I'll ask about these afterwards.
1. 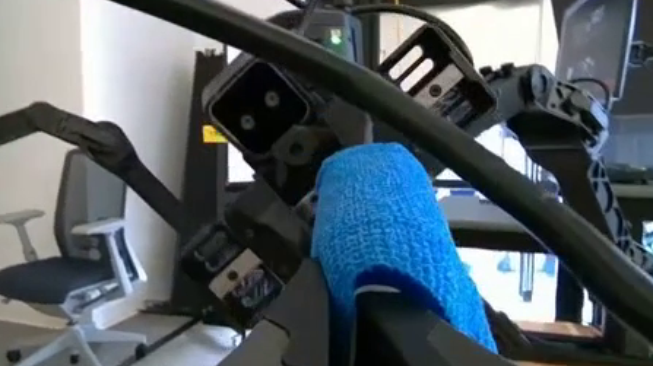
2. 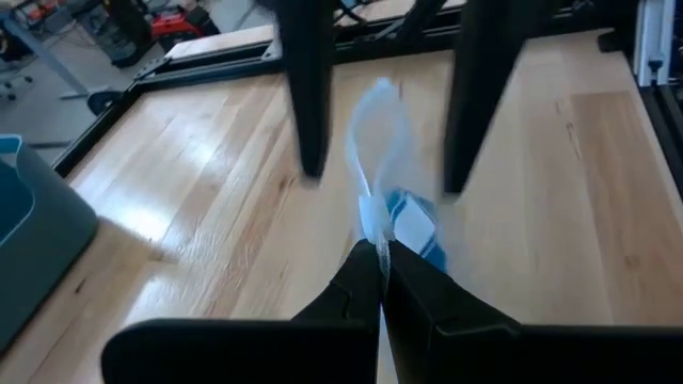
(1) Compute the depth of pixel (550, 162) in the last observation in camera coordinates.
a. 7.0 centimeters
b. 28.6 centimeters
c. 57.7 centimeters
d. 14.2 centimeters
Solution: b.
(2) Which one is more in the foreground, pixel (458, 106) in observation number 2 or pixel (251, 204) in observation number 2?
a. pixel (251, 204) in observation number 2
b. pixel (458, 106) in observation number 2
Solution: b.
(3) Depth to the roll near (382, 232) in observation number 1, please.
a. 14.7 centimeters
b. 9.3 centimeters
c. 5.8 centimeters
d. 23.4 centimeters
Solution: b.
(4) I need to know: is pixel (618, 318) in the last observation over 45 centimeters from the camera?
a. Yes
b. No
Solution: b.
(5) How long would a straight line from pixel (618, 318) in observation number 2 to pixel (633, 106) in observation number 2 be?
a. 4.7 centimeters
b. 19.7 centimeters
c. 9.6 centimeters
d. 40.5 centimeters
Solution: b.
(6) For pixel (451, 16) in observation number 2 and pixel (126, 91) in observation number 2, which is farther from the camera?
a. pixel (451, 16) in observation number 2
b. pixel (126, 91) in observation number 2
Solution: b.
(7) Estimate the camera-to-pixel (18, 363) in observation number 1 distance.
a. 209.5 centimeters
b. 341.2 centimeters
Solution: a.
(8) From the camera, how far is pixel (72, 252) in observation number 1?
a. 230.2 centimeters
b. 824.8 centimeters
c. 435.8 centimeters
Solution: a.
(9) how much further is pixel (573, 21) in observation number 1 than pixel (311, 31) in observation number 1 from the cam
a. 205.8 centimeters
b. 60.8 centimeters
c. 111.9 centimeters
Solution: c.
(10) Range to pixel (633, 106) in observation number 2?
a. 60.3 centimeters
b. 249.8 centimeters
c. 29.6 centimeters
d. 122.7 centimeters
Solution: c.
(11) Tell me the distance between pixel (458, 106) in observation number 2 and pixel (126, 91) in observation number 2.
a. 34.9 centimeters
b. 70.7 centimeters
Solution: b.
